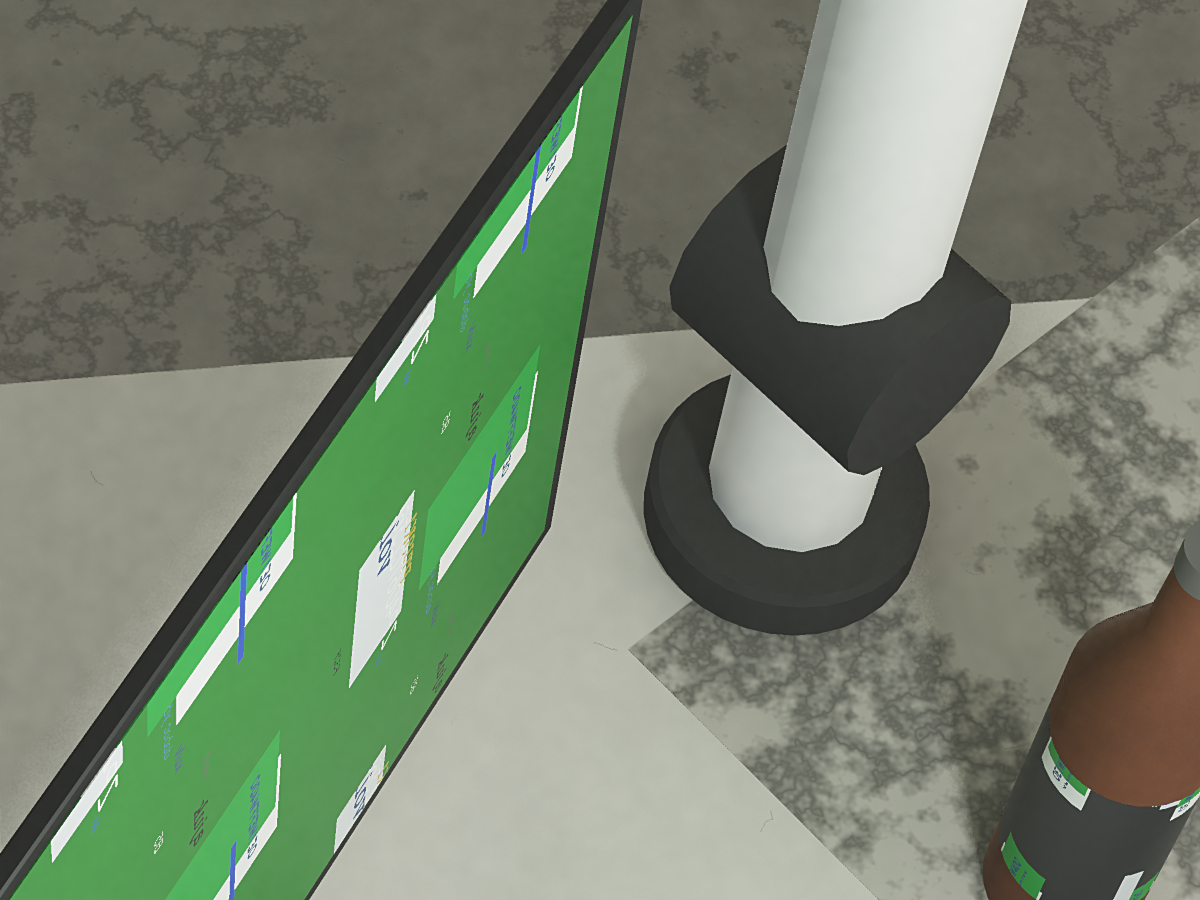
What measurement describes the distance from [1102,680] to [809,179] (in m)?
0.244

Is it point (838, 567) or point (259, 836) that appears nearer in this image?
point (259, 836)

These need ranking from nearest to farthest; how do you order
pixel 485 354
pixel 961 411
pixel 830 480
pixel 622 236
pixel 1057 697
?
1. pixel 485 354
2. pixel 1057 697
3. pixel 830 480
4. pixel 961 411
5. pixel 622 236

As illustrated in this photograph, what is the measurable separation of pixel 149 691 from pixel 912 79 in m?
0.463

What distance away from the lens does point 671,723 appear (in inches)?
67.17

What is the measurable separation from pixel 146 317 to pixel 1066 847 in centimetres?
140.8

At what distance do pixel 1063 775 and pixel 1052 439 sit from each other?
1.009 feet

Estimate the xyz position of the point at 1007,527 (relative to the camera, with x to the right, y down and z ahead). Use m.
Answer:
(0.203, 0.039, 1.785)

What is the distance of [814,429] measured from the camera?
1.596 meters

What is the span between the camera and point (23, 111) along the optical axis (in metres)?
2.937

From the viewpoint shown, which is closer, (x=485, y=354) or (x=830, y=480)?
(x=485, y=354)

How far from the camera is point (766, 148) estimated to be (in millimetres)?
2996

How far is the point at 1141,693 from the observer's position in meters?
1.488

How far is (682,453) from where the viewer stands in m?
1.747

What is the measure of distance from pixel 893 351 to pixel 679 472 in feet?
0.698

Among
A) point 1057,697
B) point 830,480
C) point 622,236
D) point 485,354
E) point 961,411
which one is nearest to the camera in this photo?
point 485,354

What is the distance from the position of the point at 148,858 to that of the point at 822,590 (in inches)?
22.71

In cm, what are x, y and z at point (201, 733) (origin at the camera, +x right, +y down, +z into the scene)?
(-13.3, 9.4, 119.0)

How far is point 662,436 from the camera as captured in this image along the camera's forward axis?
1.754m

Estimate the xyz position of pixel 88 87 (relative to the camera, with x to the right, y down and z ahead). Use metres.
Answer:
(-0.423, -0.300, 2.958)

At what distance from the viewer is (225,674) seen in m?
1.183

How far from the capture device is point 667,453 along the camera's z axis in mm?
1746
